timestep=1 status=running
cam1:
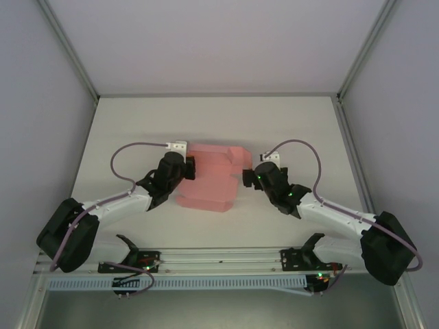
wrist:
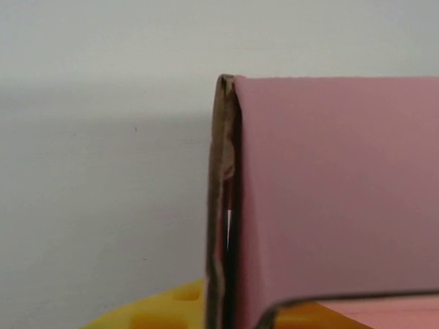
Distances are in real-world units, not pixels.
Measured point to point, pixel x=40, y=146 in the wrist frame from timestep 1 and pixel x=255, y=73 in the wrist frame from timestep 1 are 176 mm apart.
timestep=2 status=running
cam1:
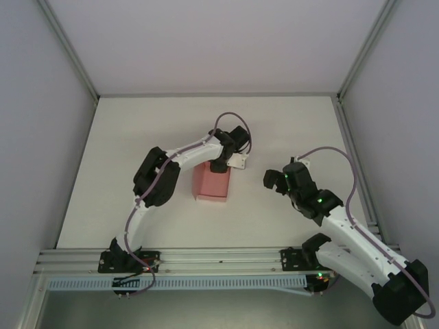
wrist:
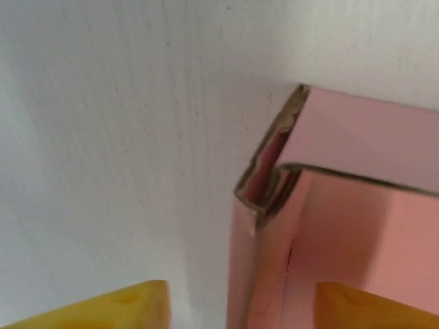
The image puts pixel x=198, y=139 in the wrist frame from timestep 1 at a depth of 267 mm.
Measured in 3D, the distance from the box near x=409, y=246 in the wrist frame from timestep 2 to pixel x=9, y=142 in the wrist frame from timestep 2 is 130 mm.
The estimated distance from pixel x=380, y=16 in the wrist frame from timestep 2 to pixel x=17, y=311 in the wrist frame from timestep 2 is 243 mm.
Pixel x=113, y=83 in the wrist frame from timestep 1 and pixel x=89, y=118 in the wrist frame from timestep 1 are 38 mm apart.
